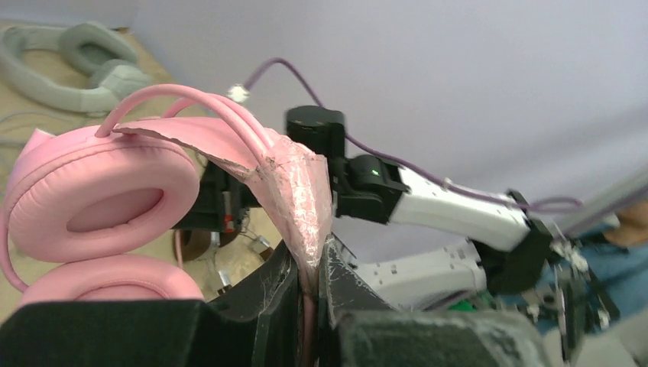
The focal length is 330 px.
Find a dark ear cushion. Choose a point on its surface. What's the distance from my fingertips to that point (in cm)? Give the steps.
Where the fingertips would meet: pixel (311, 242), depth ~ 14.8 cm
Dark ear cushion: pixel (91, 45), depth ~ 58.9 cm
Forward = object depth - fingertip depth = 58.9 - 14.8 = 44.1 cm
Right of the fingertips ~ -42.4 cm
Down from the fingertips ~ -28.1 cm
Total distance = sqrt(forward**2 + right**2 + down**2) = sqrt(44.1**2 + (-42.4)**2 + (-28.1)**2) = 67.3 cm
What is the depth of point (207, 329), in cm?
3.5
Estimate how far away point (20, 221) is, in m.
0.15
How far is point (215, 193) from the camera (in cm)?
38.9
